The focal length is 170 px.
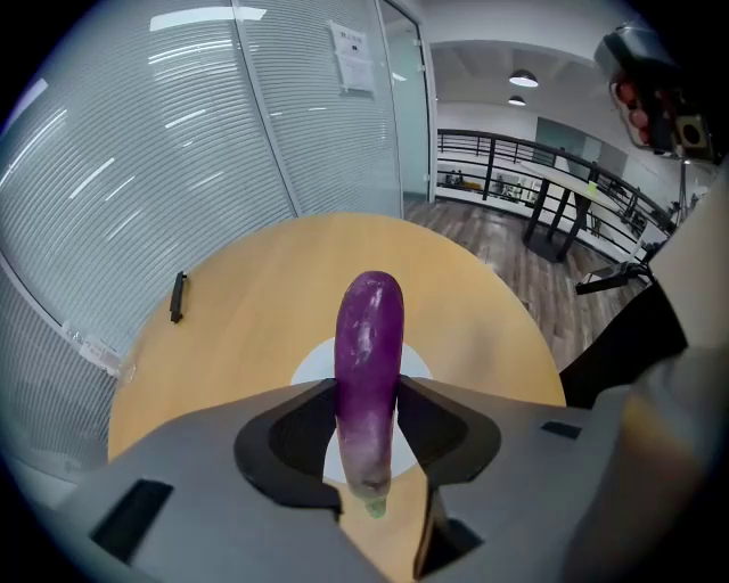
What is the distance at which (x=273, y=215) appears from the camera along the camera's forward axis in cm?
69.9

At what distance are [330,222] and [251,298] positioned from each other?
0.292 metres

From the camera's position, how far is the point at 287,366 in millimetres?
201

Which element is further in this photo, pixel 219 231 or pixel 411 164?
pixel 411 164

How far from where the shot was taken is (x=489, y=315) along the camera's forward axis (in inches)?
7.85

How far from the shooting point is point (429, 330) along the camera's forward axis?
0.204 metres

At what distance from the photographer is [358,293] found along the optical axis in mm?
103

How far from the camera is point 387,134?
40.61 inches

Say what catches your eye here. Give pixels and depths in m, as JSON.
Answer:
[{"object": "plate", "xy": [309, 367], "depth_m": 0.188}, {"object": "eggplant", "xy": [369, 364], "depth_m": 0.094}]

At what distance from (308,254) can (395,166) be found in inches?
54.52

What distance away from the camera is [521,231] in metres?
1.424

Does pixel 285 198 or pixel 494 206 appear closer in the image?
pixel 285 198

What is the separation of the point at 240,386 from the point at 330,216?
474 mm

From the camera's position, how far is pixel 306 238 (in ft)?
1.391

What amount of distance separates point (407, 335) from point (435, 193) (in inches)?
97.27

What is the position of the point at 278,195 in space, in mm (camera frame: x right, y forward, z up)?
(-391, 675, 443)

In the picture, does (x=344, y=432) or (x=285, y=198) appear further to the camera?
(x=285, y=198)

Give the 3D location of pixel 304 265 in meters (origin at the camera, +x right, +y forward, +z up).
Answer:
(-0.124, 0.342, 0.055)
